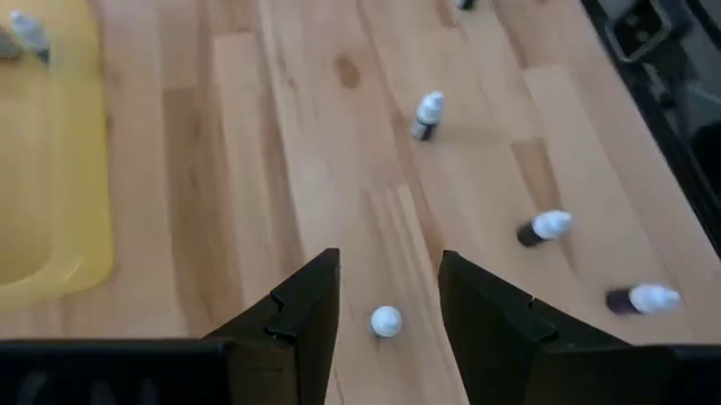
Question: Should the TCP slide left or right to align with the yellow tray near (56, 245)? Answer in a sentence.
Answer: Relative to my fingers, the yellow tray near (56, 245) is on my left.

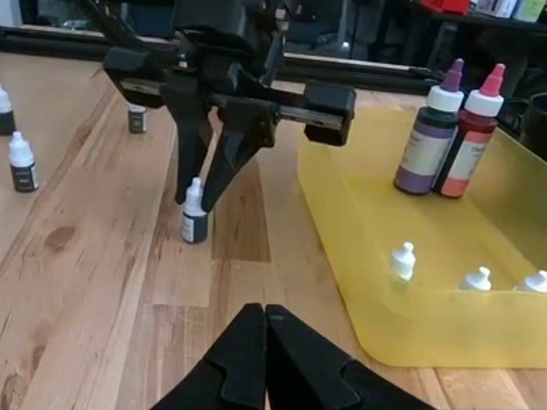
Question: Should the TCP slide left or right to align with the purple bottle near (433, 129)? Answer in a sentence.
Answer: Relative to my fingers, the purple bottle near (433, 129) is on my right.

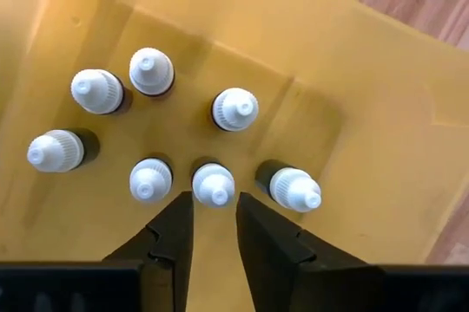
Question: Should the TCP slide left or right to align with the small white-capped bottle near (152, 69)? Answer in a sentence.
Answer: Relative to my fingers, the small white-capped bottle near (152, 69) is on my left.

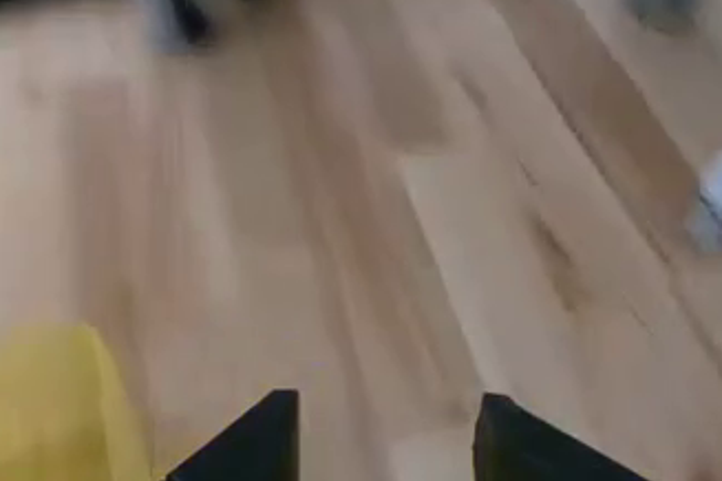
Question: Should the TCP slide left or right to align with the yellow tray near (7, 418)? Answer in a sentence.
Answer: Relative to my fingers, the yellow tray near (7, 418) is on my left.

